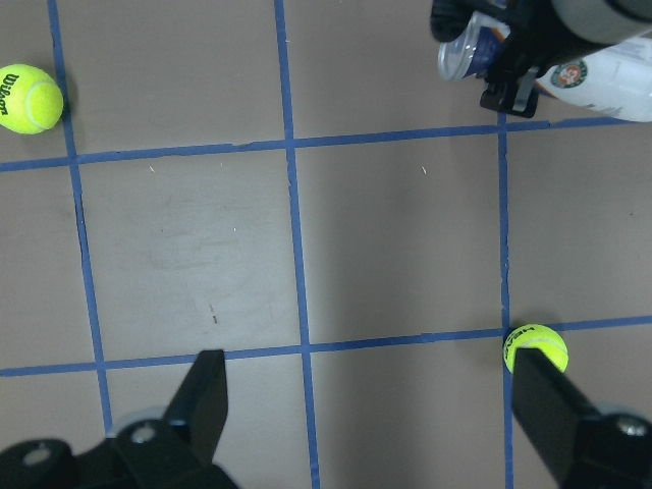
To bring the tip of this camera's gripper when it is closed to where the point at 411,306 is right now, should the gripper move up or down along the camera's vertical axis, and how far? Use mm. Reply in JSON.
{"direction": "down", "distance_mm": 35}

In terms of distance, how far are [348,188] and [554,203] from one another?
0.782ft

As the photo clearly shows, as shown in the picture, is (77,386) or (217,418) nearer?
(217,418)

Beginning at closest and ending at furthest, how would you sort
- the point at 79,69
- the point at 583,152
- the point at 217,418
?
the point at 217,418 → the point at 79,69 → the point at 583,152

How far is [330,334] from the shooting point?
557 millimetres

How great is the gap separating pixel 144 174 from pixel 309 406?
328 mm

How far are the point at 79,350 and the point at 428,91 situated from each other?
0.494 meters

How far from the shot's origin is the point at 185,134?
52.3cm

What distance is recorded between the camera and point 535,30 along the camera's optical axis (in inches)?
10.69

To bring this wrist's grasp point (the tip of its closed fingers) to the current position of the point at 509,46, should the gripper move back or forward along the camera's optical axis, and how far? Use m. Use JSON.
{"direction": "forward", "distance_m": 0.149}

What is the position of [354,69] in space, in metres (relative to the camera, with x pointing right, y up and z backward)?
(0.022, 0.190, -0.522)

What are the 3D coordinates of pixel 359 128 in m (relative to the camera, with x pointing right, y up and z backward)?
(0.028, 0.127, -0.530)

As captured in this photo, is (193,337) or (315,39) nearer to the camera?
(315,39)

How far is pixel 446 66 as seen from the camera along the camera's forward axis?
367 mm

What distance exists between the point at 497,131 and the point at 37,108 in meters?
0.481

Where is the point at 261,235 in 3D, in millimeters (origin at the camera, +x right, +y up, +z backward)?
(-83, 8, -540)

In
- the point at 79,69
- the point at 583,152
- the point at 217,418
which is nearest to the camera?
the point at 217,418

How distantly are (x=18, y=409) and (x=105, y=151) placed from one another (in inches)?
12.54

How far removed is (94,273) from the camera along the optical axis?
53.7 cm

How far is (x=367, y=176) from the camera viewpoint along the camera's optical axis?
53.6cm

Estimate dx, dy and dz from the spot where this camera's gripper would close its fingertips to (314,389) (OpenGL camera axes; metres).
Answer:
(-0.035, -0.135, -0.405)

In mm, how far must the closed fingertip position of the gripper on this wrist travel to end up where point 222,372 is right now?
48

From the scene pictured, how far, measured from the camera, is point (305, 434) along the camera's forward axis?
570 millimetres

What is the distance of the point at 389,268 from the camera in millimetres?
550

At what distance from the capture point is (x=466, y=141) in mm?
536

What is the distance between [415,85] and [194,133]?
24.9cm

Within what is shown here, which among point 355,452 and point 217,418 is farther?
point 355,452
